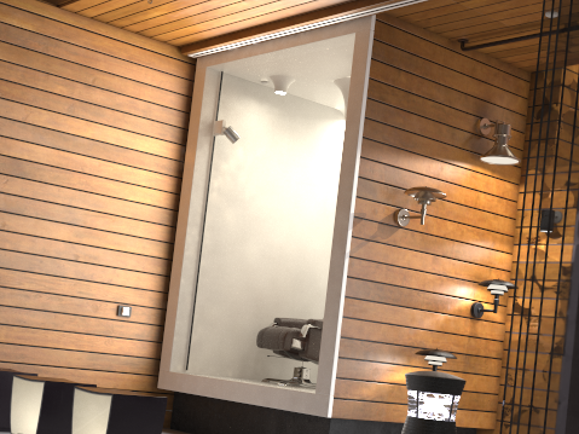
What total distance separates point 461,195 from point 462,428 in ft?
5.81

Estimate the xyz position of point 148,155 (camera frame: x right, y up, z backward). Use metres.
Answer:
(-1.12, 0.48, -8.51)

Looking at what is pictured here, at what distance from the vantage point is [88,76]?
8184mm

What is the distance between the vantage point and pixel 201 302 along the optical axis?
338 inches

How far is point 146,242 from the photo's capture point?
333 inches

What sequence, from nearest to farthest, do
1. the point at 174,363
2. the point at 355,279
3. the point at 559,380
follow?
the point at 559,380, the point at 355,279, the point at 174,363

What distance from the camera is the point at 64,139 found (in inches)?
316

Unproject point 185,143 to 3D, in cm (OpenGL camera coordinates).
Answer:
(-85, 60, -874)

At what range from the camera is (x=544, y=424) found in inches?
175

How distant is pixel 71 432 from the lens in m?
5.78

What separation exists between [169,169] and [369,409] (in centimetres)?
268

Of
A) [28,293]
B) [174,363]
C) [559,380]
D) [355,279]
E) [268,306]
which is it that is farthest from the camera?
[268,306]

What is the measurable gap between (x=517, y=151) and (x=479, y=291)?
1.15 meters

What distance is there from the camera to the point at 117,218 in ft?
27.3

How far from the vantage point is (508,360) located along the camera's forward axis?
464cm

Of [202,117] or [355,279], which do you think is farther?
[202,117]

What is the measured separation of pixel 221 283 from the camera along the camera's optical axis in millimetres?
8716

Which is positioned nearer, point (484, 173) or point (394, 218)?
point (394, 218)

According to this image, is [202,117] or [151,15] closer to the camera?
[151,15]

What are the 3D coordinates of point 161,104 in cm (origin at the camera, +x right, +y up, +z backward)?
(-102, 89, -860)

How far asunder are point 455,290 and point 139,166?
265 centimetres

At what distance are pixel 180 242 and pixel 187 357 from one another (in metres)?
0.92

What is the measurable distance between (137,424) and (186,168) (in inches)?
133
